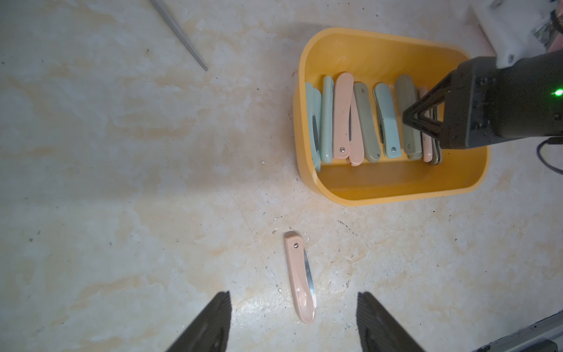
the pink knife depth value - 0.228 metres
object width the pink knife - 0.027 metres
